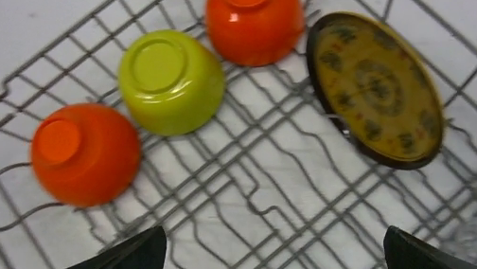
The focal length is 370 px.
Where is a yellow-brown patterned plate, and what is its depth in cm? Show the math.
Pixel: (369, 79)
Edges: (326, 15), (425, 164)
Size in pixels = sqrt((425 - 326)^2 + (164 - 15)^2) = 179 px
Actual size ≈ 14.5 cm
Distance from the camera = focal length * actual size / size in pixels = 370 * 14.5 / 179 = 30.0 cm
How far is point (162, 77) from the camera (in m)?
0.35
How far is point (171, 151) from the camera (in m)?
0.40
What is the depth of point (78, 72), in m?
0.44
